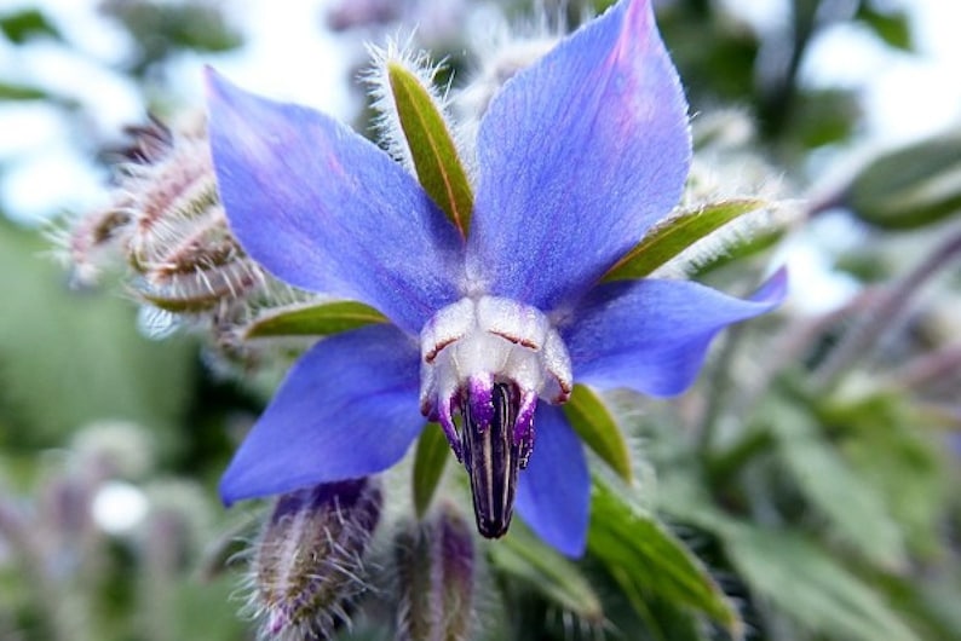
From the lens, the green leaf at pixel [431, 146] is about 7.6 centimetres away.
